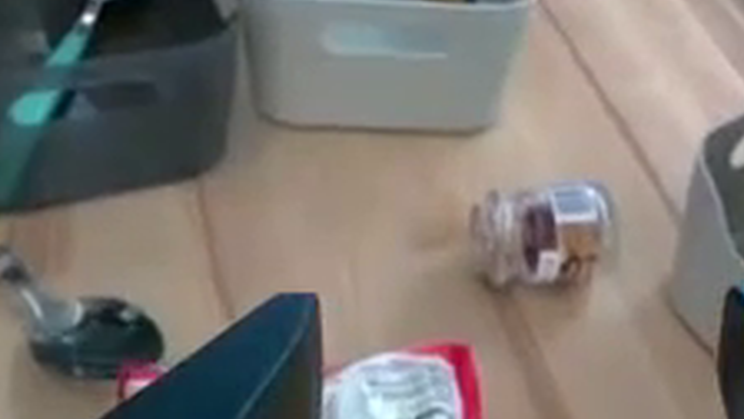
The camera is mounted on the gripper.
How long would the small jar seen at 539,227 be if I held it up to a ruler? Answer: approximately 59 millimetres
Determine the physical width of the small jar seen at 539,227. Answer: approximately 38 millimetres
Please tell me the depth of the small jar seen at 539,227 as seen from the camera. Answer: approximately 445 millimetres
